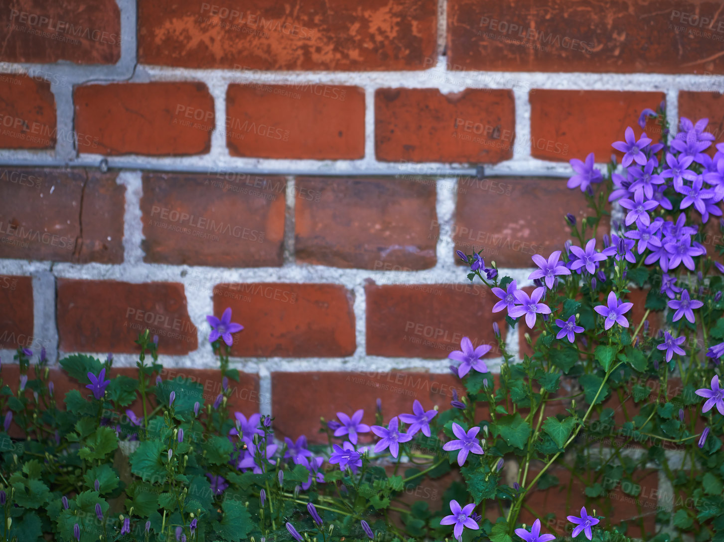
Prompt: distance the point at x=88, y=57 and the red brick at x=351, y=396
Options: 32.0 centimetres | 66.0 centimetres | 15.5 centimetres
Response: 32.0 centimetres

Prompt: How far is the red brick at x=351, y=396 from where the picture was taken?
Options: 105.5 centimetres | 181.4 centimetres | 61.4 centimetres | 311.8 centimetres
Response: 61.4 centimetres

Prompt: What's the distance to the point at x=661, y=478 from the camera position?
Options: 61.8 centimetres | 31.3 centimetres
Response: 61.8 centimetres

